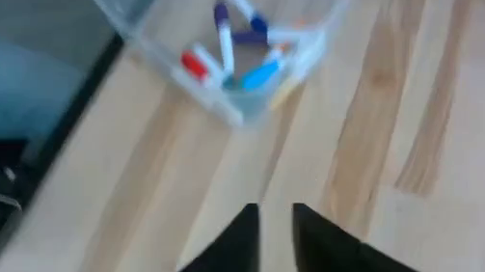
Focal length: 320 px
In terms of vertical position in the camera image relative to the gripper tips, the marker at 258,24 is further up.
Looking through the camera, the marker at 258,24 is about 11.9 inches away.
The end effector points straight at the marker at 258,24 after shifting 0.2 inches to the left and 3.1 inches up.
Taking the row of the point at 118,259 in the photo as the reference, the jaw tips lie above it.
